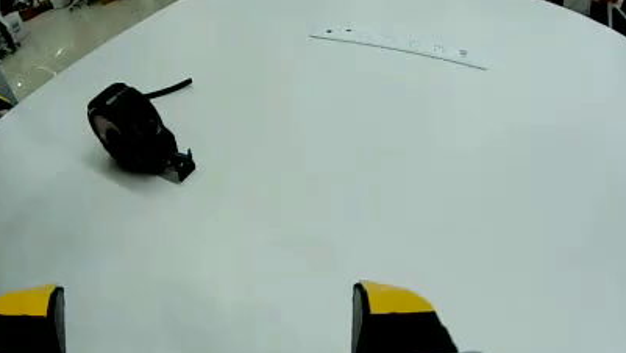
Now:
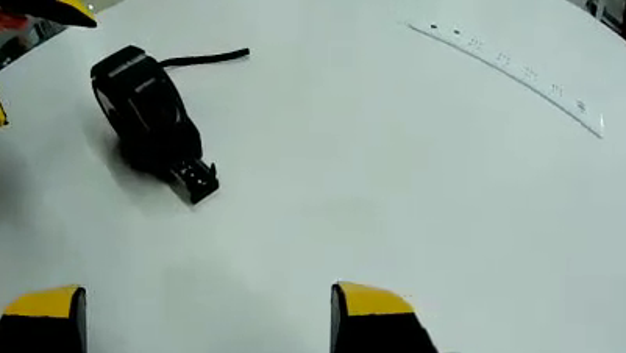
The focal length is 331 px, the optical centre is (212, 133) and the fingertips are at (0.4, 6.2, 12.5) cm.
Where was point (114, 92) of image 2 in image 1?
[113, 115]
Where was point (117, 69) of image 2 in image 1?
[111, 99]
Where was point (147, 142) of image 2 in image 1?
[137, 150]
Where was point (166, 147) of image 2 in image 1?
[151, 150]
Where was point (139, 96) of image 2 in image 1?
[132, 113]
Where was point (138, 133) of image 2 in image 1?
[130, 143]
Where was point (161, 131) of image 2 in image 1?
[148, 138]
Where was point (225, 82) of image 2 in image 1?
[178, 106]
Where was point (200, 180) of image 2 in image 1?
[182, 163]
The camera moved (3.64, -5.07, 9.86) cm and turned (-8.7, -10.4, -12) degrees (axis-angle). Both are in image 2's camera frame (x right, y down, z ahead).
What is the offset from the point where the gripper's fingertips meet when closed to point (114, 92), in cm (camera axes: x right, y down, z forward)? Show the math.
Match in image 1: (113, 115)
Lens distortion: small
Corrected for the turn = (113, 115) rotated by (8.7, 10.4, 12) degrees = (185, 52)
Disparity in x = 185 - 114 = 71 px
Pixels from centre = 185 - 212 = -27 px
Depth = (focal length * move right - pixels from centre * move ahead) / disparity = (331 * 3.64 - (-27) * 9.86) / 71 = (1204.84 - (-266.22)) / 71 = 1471.06 / 71 = 20.7 cm
Right of the camera ≈ -6.3 cm
Down from the camera ≈ -2.6 cm
From the fingertips = (right, down, depth) - fingertips = (-6.3, -2.6, 20.7) - (0.4, 6.2, 12.5) = (-6.7, -8.8, 8.2) cm
Between the fingers? no
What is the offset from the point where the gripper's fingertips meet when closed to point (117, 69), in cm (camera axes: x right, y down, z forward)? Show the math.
Match in image 1: (111, 99)
Lens distortion: small
Corrected for the turn = (111, 99) rotated by (8.7, 10.4, 12) degrees = (186, 35)
Disparity in x = 186 - 117 = 69 px
Pixels from centre = 186 - 212 = -26 px
Depth = (focal length * move right - pixels from centre * move ahead) / disparity = (331 * 3.64 - (-26) * 9.86) / 69 = (1204.84 - (-256.36)) / 69 = 1461.2 / 69 = 21.2 cm
Right of the camera ≈ -6.3 cm
Down from the camera ≈ -4.3 cm
From the fingertips = (right, down, depth) - fingertips = (-6.3, -4.3, 21.2) - (0.4, 6.2, 12.5) = (-6.7, -10.5, 8.7) cm
Between the fingers? no
